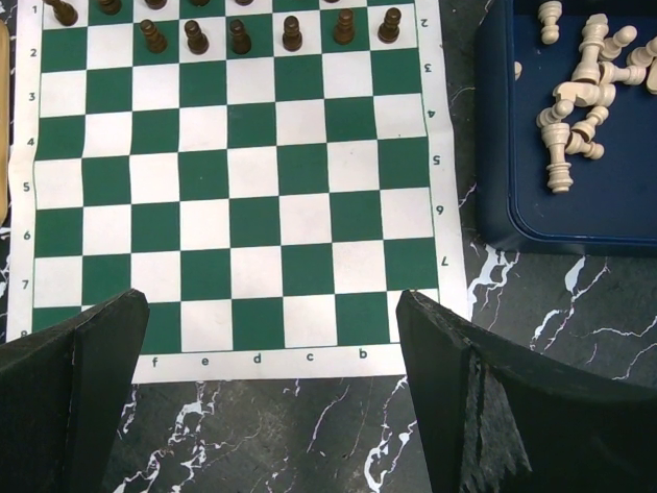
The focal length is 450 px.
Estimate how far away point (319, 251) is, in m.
0.327
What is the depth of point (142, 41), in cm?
35.4
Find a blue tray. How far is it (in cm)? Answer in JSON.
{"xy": [625, 214], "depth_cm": 32.1}
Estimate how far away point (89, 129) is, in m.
0.346
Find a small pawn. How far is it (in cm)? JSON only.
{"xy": [622, 40], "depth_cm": 31.4}
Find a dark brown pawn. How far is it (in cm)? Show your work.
Position in the image: (198, 44)
Endpoints: (190, 20), (201, 53)
Apparent size = √((201 - 190)² + (53 - 20)²) = 35 px
Real size ≈ 2.6 cm
Distance from the camera = focal length · real size / apparent size = 450 · 2.6 / 35 = 33.4 cm
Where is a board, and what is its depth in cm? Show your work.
Position in the image: (232, 180)
Endpoints: (10, 187), (455, 187)
Apparent size = 455 - 10 = 445 px
Real size ≈ 33.3 cm
Distance from the camera = focal length · real size / apparent size = 450 · 33.3 / 445 = 33.7 cm
